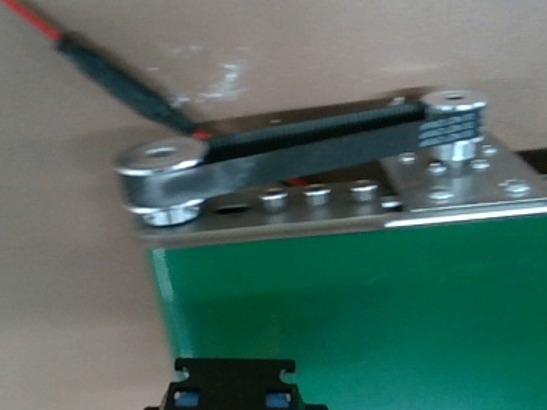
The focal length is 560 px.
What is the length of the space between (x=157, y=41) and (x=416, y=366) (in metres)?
0.15

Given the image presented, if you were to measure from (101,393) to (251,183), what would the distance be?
0.601 ft

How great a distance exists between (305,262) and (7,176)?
139mm

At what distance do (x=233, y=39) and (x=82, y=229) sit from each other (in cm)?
10.8

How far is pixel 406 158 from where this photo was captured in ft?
0.67

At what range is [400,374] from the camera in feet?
0.67

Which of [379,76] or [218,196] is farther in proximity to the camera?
[379,76]

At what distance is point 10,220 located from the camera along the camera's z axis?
0.25 metres

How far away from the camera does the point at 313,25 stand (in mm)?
213

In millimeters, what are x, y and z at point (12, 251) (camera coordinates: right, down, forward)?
(-120, 21, 253)

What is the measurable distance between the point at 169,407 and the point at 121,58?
0.14m

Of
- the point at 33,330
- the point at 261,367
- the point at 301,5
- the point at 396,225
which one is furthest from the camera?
the point at 33,330

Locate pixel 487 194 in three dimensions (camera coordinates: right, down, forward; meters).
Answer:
(0.069, -0.003, 0.181)

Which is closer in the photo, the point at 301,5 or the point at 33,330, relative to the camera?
the point at 301,5

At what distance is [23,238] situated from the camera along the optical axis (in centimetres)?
25.1

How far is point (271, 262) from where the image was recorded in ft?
0.59

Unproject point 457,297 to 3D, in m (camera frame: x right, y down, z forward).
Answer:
(0.062, 0.031, 0.188)

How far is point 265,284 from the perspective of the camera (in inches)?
7.28

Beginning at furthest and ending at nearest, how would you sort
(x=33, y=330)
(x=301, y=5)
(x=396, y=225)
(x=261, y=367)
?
(x=33, y=330) → (x=301, y=5) → (x=396, y=225) → (x=261, y=367)

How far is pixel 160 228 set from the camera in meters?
0.18

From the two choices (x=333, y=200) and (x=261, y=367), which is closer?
(x=261, y=367)

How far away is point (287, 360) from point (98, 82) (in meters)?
0.13

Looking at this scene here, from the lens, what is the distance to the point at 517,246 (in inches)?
7.08
